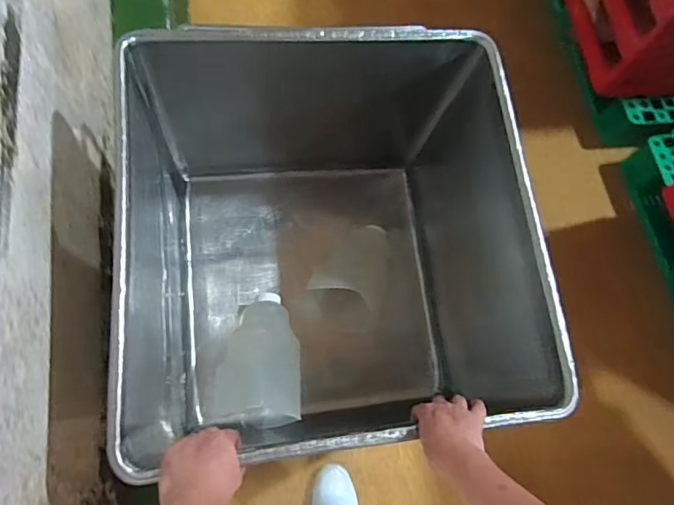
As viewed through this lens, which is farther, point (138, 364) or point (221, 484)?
point (138, 364)

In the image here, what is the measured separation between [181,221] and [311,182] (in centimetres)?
32.9

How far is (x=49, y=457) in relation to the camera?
723 millimetres

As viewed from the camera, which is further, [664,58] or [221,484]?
[664,58]

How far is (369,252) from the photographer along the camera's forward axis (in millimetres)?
1144

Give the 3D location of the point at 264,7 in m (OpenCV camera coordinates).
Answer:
(-0.246, -0.833, 1.671)

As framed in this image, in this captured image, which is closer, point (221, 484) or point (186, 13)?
point (221, 484)

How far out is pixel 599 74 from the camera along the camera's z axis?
5.140 ft

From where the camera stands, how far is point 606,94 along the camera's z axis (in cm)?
157.7

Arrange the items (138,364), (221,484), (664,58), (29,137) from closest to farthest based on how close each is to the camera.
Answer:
(221,484) → (138,364) → (29,137) → (664,58)

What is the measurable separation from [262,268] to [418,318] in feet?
1.32

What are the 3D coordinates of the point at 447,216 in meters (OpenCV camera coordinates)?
(0.262, -0.085, 1.165)

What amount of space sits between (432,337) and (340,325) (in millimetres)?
231

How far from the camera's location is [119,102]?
738 mm

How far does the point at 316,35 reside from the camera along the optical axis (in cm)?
82.6

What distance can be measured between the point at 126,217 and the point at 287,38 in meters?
0.39

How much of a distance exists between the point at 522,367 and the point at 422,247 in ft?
1.63

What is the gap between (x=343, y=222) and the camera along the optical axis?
124.7 centimetres

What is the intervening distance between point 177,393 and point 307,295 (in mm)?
354

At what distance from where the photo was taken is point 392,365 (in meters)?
1.17

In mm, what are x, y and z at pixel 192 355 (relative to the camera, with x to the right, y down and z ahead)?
(-330, 234, 1121)

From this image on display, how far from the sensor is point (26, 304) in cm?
70.1

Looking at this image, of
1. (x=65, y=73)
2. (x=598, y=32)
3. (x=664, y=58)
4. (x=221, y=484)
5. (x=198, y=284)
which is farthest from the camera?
(x=598, y=32)
